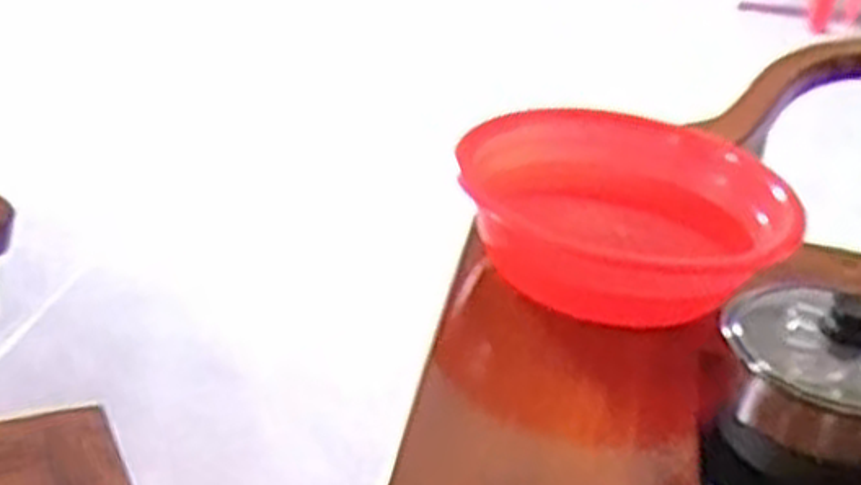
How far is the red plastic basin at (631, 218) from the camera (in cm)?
111.7
